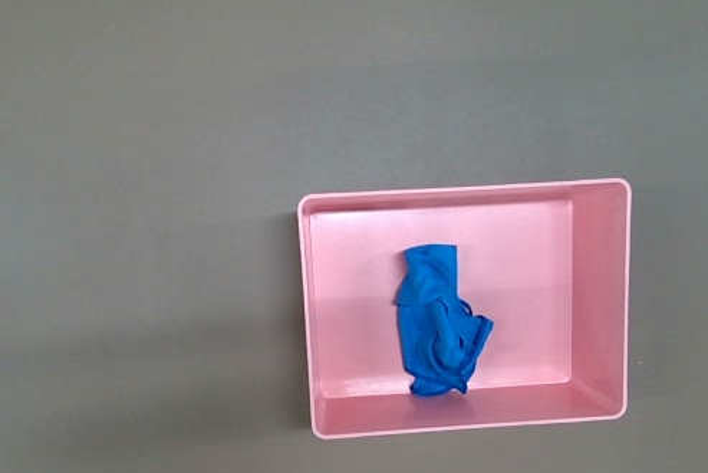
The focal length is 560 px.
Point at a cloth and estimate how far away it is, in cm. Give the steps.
Position in the image: (443, 340)
Opposite edges: (437, 245), (452, 389)
Apparent size = sqrt((452 - 437)^2 + (389 - 245)^2) = 145 px
Actual size ≈ 16.1 cm
Depth = focal length * actual size / apparent size = 560 * 16.1 / 145 = 62.2 cm
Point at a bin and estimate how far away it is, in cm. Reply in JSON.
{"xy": [458, 416], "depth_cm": 57.8}
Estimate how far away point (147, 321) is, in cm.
62.6
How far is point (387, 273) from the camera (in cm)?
62.6
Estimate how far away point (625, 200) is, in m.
0.526
